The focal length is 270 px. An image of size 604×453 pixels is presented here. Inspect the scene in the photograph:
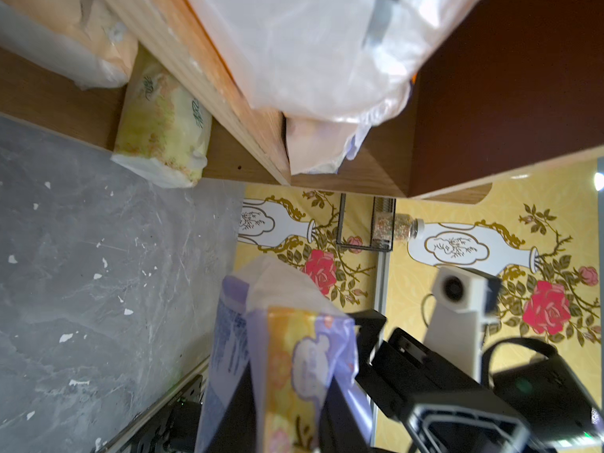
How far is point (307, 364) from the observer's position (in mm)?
68

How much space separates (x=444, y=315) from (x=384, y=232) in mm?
400

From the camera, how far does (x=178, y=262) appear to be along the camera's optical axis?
0.409 m

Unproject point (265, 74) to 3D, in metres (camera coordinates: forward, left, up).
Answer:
(0.082, 0.012, 0.045)

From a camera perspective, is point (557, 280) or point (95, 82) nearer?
point (95, 82)

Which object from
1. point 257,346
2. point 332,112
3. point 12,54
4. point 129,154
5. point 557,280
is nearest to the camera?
point 257,346

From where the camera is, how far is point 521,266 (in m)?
0.743

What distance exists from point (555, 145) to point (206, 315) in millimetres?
570

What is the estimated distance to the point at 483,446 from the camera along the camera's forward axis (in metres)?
0.178

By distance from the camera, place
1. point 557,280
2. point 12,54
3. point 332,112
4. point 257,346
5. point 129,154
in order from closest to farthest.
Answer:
1. point 257,346
2. point 332,112
3. point 12,54
4. point 129,154
5. point 557,280

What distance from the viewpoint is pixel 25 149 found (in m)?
0.174

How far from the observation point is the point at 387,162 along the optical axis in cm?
31.3

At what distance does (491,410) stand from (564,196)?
2.779 ft

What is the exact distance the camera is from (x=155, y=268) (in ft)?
1.140

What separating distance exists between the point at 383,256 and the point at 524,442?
1.855 feet

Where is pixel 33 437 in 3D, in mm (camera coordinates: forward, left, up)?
(205, 221, -162)

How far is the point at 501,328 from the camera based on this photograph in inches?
28.63

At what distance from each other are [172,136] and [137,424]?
35.6 cm

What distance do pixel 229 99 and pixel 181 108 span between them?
16.3 cm

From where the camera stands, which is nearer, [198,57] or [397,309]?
[198,57]

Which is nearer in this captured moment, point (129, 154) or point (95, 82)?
point (95, 82)

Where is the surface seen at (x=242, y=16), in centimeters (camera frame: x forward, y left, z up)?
(6.2, 1.5, 4.8)

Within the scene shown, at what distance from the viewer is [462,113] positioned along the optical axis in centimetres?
21.3
